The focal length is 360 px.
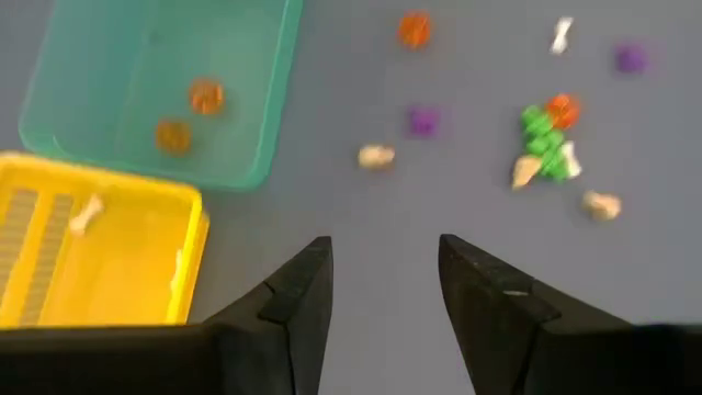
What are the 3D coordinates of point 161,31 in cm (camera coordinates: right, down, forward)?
(-14.0, -12.4, 26.5)

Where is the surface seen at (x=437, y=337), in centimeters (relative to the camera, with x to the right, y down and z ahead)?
(6.1, 9.7, 24.5)

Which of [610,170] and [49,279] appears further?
[610,170]

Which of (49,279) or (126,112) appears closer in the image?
(49,279)

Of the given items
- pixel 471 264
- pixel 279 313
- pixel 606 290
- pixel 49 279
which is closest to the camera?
pixel 279 313

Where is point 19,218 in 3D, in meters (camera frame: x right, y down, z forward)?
(-0.191, 0.013, 0.205)

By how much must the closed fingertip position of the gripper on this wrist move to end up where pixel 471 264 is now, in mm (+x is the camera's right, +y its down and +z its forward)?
(18, -3, -26)

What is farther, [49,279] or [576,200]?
[576,200]

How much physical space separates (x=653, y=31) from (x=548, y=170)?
152 millimetres

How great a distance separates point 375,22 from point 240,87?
0.374 ft

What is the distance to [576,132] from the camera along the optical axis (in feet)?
0.877

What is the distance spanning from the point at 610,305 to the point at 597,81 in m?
0.168

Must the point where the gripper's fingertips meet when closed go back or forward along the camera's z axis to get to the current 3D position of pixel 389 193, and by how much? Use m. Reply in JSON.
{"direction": "forward", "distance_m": 0.147}

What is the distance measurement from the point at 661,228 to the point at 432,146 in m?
0.180

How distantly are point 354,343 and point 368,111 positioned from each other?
0.541 feet

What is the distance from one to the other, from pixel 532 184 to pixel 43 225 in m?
0.329

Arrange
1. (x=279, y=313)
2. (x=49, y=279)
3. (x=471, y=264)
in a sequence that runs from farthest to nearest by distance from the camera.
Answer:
(x=49, y=279)
(x=471, y=264)
(x=279, y=313)

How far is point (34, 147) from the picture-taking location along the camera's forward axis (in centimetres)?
18.9

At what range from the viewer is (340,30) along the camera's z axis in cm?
27.1

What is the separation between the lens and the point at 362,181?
0.842 ft

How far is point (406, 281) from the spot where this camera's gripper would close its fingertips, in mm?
148

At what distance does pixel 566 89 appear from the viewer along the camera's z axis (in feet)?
0.890

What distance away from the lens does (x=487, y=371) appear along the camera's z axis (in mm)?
76

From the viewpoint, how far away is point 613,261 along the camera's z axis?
25.6 centimetres

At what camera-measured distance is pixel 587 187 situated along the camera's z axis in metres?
0.262

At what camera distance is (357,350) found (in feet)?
0.793

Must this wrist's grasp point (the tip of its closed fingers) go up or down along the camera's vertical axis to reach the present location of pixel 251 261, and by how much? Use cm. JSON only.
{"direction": "down", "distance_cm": 2.7}
